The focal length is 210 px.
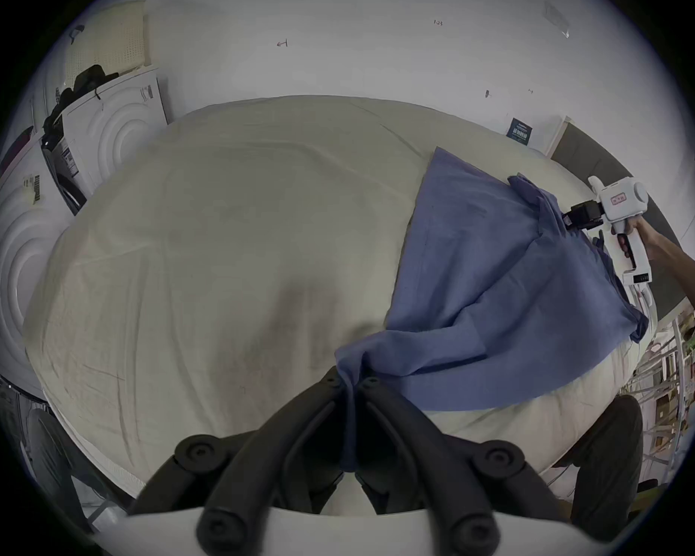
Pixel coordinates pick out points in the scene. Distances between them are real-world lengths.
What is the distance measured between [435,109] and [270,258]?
1110 mm

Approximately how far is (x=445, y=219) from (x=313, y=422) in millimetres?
232

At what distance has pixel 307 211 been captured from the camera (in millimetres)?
211

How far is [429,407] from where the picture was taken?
12.3cm

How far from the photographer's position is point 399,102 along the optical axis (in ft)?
2.380

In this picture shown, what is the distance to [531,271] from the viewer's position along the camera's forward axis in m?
0.186

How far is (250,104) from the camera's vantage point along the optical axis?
22.78 inches

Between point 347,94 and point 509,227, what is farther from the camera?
point 347,94

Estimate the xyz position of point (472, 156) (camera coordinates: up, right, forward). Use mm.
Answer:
(274, 278, 373)

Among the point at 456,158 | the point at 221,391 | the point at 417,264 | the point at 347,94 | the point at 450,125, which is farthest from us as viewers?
the point at 347,94

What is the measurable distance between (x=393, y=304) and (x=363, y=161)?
8.72 inches

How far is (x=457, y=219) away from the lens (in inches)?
8.75

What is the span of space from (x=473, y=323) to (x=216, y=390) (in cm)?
20.4

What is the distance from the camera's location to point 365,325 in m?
0.154

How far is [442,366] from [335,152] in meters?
0.311

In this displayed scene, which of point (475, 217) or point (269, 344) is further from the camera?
point (475, 217)

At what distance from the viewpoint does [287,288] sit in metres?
0.163

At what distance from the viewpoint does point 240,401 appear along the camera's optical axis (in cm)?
11.8

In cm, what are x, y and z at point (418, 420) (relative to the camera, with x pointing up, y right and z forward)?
(-5.1, 2.5, 6.3)

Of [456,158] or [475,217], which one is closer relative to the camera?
[475,217]

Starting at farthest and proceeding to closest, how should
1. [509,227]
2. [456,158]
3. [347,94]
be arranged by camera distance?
[347,94] → [456,158] → [509,227]

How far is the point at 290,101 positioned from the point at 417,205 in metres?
0.710

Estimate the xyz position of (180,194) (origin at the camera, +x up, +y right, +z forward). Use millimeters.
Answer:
(118, -236, 226)
